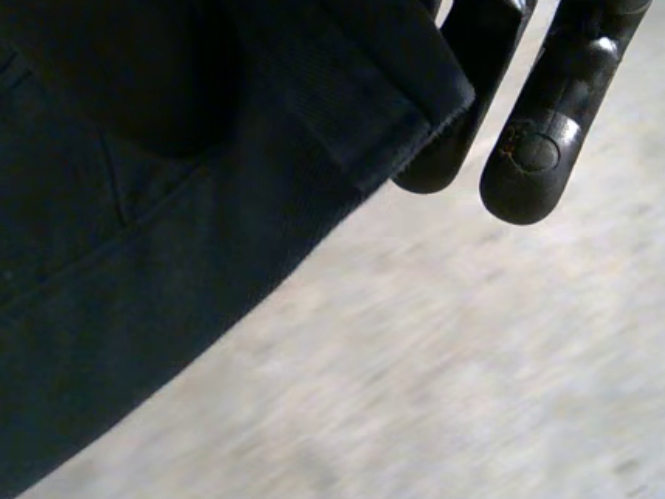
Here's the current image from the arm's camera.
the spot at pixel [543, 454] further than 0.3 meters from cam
yep

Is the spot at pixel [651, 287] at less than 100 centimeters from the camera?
yep

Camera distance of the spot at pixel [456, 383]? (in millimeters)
619 millimeters

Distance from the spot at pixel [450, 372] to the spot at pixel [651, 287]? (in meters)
0.312 meters

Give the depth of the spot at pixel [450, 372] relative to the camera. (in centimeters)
62.1 centimeters

